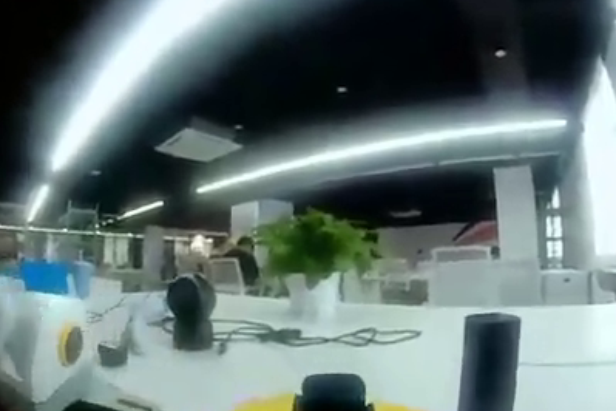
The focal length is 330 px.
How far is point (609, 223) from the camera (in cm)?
253.4
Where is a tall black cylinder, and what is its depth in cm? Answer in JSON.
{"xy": [490, 365], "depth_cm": 16.5}
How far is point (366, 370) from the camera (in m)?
0.457
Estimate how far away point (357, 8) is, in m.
1.915
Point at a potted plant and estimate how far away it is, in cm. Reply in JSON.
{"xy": [314, 247], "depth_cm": 85.7}
